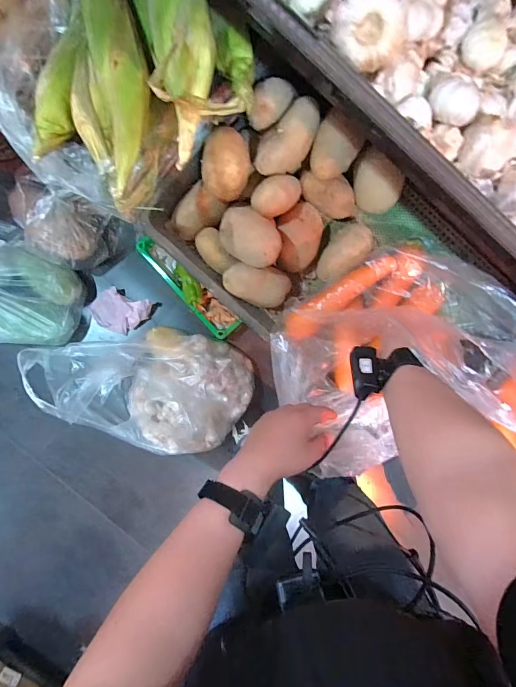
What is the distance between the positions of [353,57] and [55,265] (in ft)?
3.397

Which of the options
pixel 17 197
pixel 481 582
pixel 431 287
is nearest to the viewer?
pixel 481 582

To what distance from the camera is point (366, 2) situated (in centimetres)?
31.3

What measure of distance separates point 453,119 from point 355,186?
0.238m

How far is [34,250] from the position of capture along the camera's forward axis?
3.577 ft

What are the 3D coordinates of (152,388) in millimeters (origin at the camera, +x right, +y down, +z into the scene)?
(-310, 132, 1089)

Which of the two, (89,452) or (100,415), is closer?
(100,415)

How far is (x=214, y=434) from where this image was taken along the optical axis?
1218 millimetres

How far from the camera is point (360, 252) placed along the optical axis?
2.004ft

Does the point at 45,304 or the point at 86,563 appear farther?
the point at 86,563

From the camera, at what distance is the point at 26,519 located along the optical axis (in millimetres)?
1304

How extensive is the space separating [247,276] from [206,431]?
764 millimetres

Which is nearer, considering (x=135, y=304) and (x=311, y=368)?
(x=311, y=368)

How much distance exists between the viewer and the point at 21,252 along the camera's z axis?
1.121 metres

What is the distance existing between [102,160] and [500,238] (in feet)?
1.714

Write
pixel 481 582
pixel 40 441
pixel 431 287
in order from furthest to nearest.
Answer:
pixel 40 441
pixel 431 287
pixel 481 582

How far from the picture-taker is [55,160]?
564mm

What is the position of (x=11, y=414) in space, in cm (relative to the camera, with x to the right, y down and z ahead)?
(-85.5, 24.5, 128.2)

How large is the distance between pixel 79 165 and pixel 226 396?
76.6cm

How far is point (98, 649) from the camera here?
11.34 inches

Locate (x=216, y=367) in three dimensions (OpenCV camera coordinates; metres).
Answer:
(-0.129, 0.074, 1.153)

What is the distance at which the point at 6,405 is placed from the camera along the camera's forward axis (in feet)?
4.188

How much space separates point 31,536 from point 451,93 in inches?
64.81
